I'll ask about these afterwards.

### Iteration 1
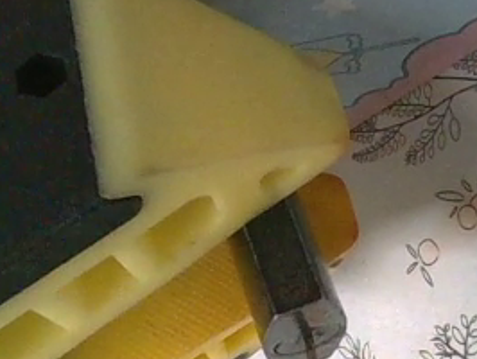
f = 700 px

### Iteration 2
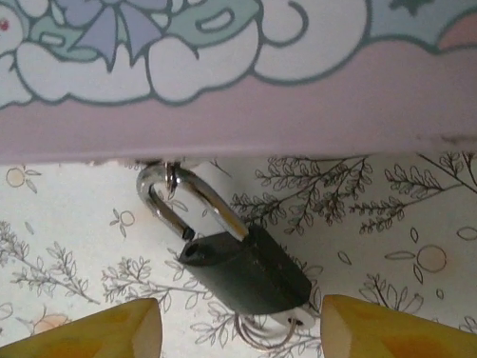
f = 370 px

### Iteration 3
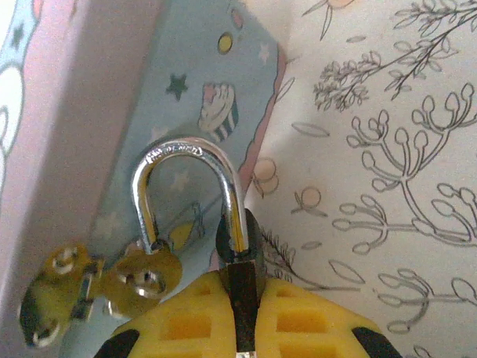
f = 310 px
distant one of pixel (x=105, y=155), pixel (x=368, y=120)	Pixel (x=368, y=120).
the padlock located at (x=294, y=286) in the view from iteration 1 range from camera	94 millimeters.
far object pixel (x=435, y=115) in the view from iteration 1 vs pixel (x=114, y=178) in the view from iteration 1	Pixel (x=435, y=115) in the view from iteration 1.
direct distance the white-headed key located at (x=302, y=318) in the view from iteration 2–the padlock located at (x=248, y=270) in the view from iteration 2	40 millimeters.
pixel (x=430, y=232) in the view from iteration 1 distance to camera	141 millimeters.
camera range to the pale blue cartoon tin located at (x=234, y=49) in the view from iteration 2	58 millimeters.
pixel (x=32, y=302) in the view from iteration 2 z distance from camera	152 millimeters.
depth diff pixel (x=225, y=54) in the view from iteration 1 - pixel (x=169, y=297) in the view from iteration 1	-26 millimeters.
